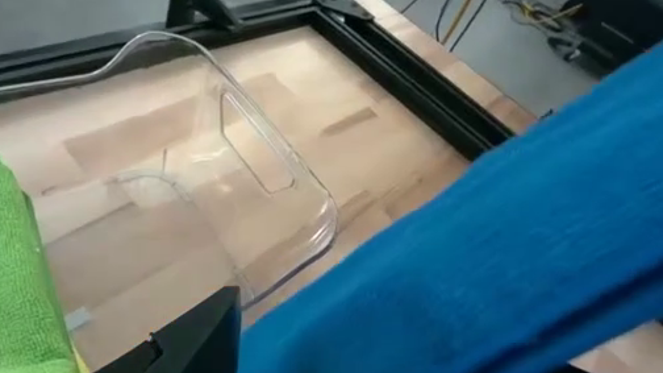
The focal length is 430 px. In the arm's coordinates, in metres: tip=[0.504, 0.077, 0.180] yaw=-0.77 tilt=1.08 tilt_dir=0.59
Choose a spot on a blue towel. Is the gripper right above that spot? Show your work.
Blue towel: at (543, 258)
Where the gripper would land: (319, 305)
Gap right in the image: about 0.017 m
Gap up in the image: about -0.016 m (measured in the arm's xy plane; from this camera angle, the point appears above the landing spot)
Image right, in the arm's axes = (cos(yaw), sin(yaw)) = (cos(-0.77), sin(-0.77)) = (0.718, -0.696)
Image up, in the arm's axes = (-sin(yaw), cos(yaw)) = (0.696, 0.718)
Move = gap right * image right + gap up * image up = 0.017 * (0.718, -0.696) + (-0.016) * (0.696, 0.718) = (0.001, -0.023) m
Goal = tip + move = (0.504, 0.077) + (0.001, -0.023) = (0.505, 0.054) m
Distance to move = sqrt(0.001^2 + (-0.023)^2) = 0.023 m
Lined up (within 0.02 m)? 0.023 >= 0.02, so no
